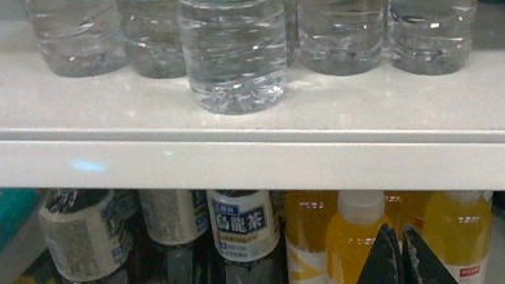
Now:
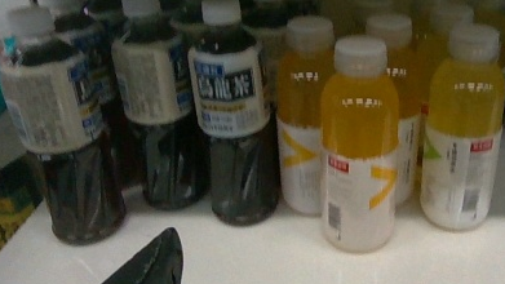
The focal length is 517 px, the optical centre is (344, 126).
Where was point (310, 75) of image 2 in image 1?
[316, 204]
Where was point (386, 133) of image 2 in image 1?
hidden
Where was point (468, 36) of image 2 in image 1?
hidden
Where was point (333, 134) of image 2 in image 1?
[337, 266]
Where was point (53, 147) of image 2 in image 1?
[86, 277]
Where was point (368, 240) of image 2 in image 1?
out of view
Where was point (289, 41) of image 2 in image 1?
hidden
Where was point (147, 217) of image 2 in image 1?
out of view
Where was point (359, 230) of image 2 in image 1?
out of view
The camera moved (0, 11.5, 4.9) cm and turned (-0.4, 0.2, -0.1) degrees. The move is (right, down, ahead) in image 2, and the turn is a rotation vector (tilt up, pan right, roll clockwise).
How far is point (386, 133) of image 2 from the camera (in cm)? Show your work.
Match in image 1: hidden, so can't triangulate
Estimated depth ~ 40.3 cm
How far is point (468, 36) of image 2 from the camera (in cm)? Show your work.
Match in image 1: hidden, so can't triangulate
Estimated depth ~ 40.7 cm
